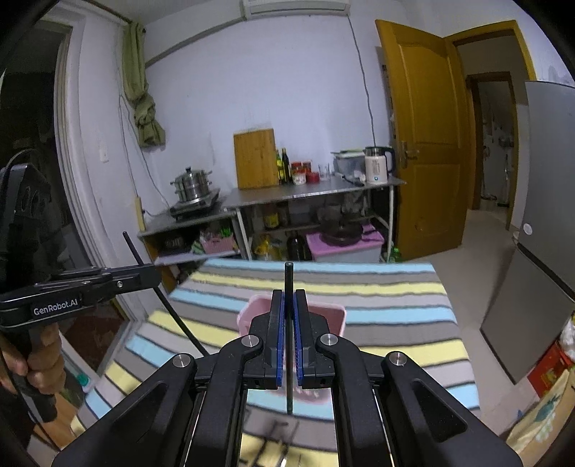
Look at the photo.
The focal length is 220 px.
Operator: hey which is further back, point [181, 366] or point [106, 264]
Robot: Point [106, 264] is deeper.
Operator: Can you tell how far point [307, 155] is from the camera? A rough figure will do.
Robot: Roughly 63 in.
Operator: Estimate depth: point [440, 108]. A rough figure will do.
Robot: Roughly 44 in from the viewpoint.
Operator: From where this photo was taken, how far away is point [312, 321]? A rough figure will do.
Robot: That's 4 in.
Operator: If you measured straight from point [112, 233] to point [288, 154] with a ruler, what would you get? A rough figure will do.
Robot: Straight line: 53 in.
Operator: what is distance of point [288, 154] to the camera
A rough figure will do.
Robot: 63 in.
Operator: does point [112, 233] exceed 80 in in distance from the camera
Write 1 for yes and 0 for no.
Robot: 0
